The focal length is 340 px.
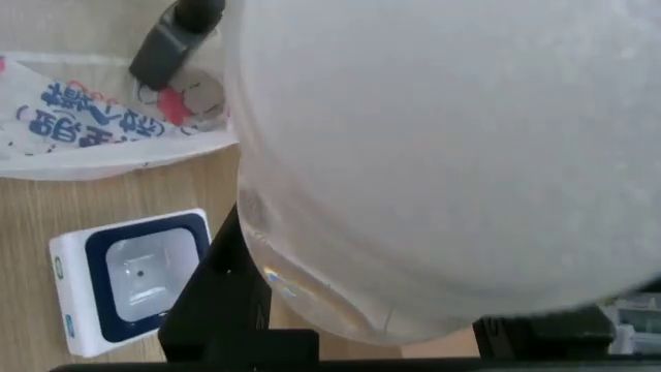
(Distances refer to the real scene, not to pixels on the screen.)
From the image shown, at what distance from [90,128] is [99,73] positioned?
0.06 metres

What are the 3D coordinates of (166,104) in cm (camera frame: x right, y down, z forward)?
(-18.3, -8.8, 37.6)

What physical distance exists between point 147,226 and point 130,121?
0.409 feet

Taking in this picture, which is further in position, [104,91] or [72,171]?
[104,91]

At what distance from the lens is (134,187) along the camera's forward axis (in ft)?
1.10

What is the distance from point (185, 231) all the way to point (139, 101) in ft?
0.52

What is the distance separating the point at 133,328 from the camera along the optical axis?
0.27m

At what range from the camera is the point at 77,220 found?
11.82 inches

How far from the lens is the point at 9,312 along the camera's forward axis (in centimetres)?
26.5

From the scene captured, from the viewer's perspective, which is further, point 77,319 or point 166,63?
point 166,63

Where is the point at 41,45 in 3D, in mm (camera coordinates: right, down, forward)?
(-267, -127, 309)

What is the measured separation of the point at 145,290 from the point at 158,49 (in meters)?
0.23

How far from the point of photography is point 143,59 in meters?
0.34

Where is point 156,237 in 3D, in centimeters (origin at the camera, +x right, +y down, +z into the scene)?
(-15.0, 4.7, 29.0)

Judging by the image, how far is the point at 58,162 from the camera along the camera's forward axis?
0.24 meters

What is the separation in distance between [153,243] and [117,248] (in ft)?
0.09

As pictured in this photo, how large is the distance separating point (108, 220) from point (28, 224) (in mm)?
57

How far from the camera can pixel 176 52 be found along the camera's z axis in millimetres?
337

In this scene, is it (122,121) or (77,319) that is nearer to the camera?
(77,319)

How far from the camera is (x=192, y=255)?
306mm

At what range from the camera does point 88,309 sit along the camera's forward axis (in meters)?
0.25
